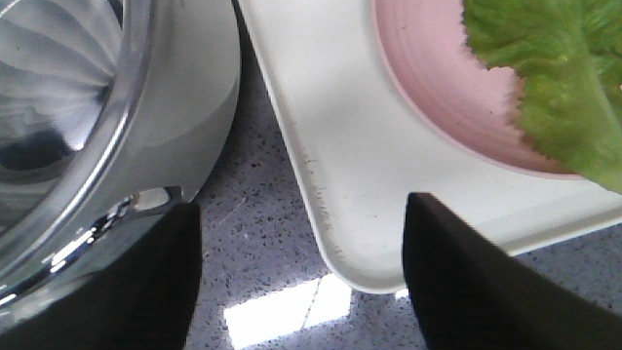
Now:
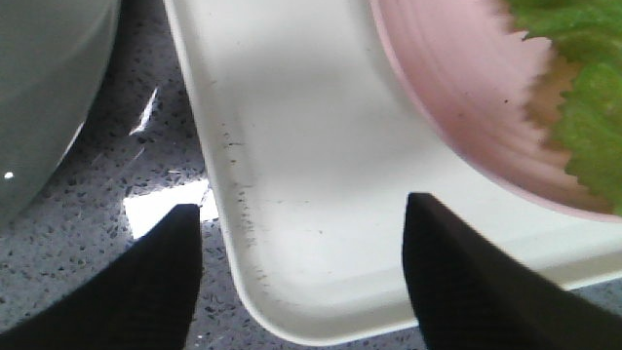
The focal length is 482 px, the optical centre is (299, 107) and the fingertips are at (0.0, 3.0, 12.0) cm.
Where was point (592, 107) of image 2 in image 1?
[540, 104]
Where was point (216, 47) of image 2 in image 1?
[295, 100]
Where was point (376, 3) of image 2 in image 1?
[387, 60]
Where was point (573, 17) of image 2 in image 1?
[513, 49]
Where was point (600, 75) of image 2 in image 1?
[540, 83]
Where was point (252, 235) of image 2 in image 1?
[328, 222]
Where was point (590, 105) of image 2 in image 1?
[539, 103]
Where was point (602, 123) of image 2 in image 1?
[549, 113]
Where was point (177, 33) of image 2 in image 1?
[271, 94]
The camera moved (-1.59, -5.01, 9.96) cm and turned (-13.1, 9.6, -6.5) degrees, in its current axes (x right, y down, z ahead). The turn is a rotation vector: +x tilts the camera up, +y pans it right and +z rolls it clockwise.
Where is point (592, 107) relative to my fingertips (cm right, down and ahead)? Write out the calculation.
Match in image 1: (540, 104)
Lens distortion: small
Without the rotation = (540, 104) rotated by (13.1, -9.6, 6.5) degrees = (455, 18)
Parallax in x = 455 - 592 = -137 px
Pixels from centre = 455 - 299 = 156 px
Depth = (focal length * move right - pixels from centre * move ahead) / parallax = (482 * (-1.59) - 156 * 9.96) / (-137) = (-766.38 - 1553.76) / (-137) = -2320.14 / (-137) = 16.9 cm
Right of the camera = (x - centre x) * depth / focal length = (592 - 299) * 16.9 / 482 = 10.3 cm
Down from the camera = (y - centre y) * depth / focal length = (107 - 107) * 16.9 / 482 = 0.0 cm
Offset = (right, down, depth) - fingertips = (10.3, 0.0, 16.9) - (0.0, 3.0, 12.0) = (10.3, -3.0, 4.9) cm
Would the fingertips close on that exact spot? no
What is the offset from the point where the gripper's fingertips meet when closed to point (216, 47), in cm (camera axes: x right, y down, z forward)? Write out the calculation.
Match in image 1: (295, 100)
Lens distortion: small
Without the rotation = (295, 100) rotated by (13.1, -9.6, 6.5) degrees = (219, -19)
Parallax in y = -19 - 47 = -66 px
Pixels from centre = -19 - 107 = -126 px
Depth = (focal length * move down - pixels from centre * move ahead) / parallax = (482 * (-5.01) - (-126) * 9.96) / (-66) = (-2414.82 - (-1254.96)) / (-66) = -1159.86 / (-66) = 17.6 cm
Right of the camera = (x - centre x) * depth / focal length = (216 - 299) * 17.6 / 482 = -3.0 cm
Down from the camera = (y - centre y) * depth / focal length = (47 - 107) * 17.6 / 482 = -2.2 cm
Offset = (right, down, depth) - fingertips = (-3.0, -2.2, 17.6) - (0.0, 3.0, 12.0) = (-3.0, -5.2, 5.6) cm
Would the fingertips close on that exact spot? no
